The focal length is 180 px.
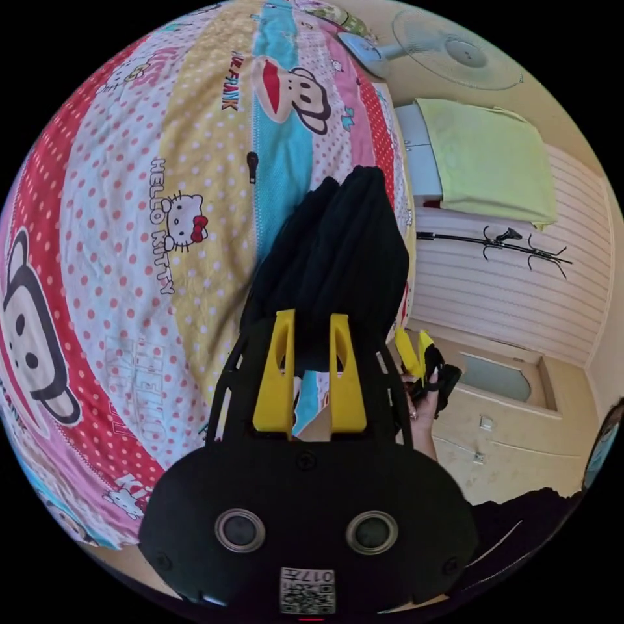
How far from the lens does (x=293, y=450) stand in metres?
0.048

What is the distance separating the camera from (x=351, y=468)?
0.044m

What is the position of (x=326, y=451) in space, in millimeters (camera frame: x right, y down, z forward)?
(4, 41, 48)

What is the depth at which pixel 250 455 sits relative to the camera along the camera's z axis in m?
0.046

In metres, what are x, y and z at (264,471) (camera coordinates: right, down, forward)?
(-0.015, 0.045, 0.042)

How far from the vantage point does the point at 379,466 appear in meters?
0.044

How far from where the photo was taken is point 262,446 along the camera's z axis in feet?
0.161

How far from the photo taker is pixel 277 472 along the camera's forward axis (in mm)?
43

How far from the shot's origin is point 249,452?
4.7 centimetres

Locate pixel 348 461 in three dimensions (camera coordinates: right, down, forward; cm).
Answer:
(1.1, 4.3, 4.6)

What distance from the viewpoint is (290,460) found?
0.046 metres

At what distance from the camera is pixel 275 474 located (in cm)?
4.2
